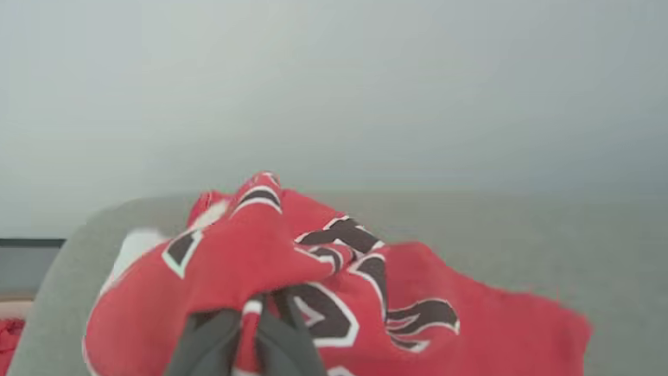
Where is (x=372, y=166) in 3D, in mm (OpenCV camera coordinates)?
(48, -26, 566)

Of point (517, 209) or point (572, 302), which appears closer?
point (572, 302)

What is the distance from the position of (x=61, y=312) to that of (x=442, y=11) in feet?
1.364

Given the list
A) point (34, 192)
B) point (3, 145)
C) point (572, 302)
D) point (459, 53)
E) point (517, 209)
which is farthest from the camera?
point (34, 192)

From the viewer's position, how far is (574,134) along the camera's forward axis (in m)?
0.543

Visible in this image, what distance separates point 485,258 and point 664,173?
0.398 meters

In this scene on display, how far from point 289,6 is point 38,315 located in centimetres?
34.3

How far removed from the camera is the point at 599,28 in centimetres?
44.0

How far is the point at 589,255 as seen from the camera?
354 mm

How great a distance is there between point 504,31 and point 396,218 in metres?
0.210

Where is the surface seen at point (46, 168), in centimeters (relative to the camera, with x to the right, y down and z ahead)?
(-40.8, -3.2, 54.7)

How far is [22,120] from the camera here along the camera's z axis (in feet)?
1.564

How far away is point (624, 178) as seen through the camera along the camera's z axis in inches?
23.81

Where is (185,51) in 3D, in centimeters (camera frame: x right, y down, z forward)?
(-14.9, -13.9, 42.1)

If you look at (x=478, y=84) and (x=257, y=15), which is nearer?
(x=257, y=15)

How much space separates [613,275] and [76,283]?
41.3cm

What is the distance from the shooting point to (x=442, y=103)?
49.6 cm

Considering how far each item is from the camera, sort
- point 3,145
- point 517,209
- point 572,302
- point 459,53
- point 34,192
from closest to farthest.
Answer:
point 572,302 → point 517,209 → point 459,53 → point 3,145 → point 34,192

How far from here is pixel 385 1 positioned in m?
0.403

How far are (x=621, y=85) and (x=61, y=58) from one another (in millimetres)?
583

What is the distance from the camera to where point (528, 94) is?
49.3 cm

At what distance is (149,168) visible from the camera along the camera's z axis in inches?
21.87

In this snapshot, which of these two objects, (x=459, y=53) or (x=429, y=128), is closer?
(x=459, y=53)
